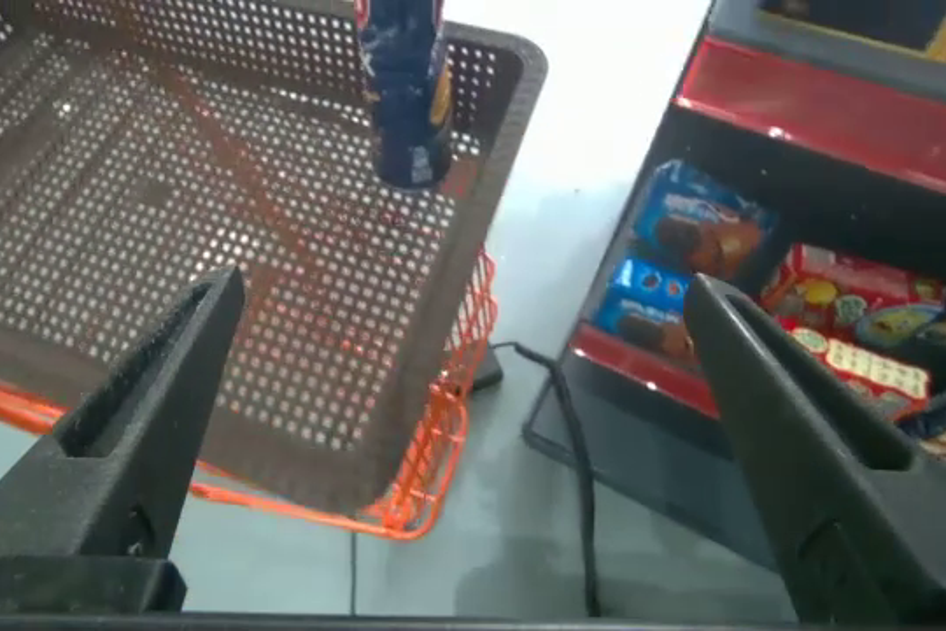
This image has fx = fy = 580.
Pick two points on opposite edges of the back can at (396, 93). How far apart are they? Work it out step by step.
True size ≈ 5.5 cm
Edge pixels: (367, 96), (449, 88)
Apparent size = √((449 - 367)² + (96 - 88)²) = 82 px
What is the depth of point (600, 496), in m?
1.084
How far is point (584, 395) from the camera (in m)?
1.093
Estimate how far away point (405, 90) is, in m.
0.364
